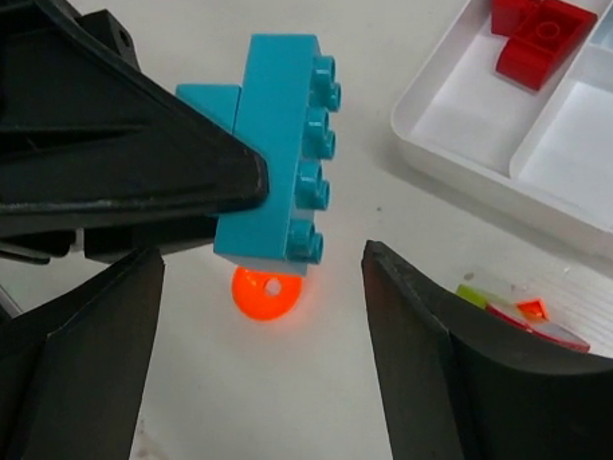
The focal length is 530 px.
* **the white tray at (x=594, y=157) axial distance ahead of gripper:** 132 mm
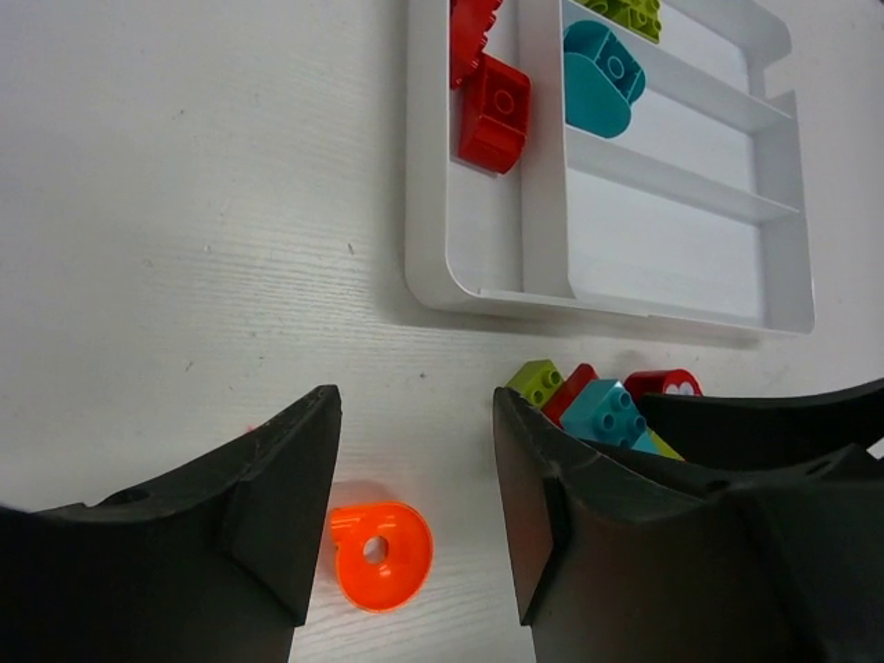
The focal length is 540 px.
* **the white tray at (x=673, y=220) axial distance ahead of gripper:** 231 mm
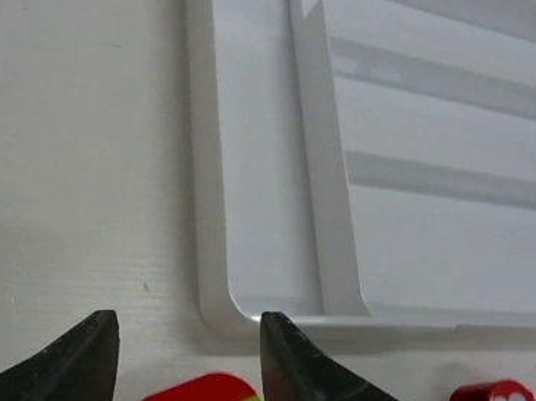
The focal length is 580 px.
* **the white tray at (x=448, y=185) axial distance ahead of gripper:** 196 mm
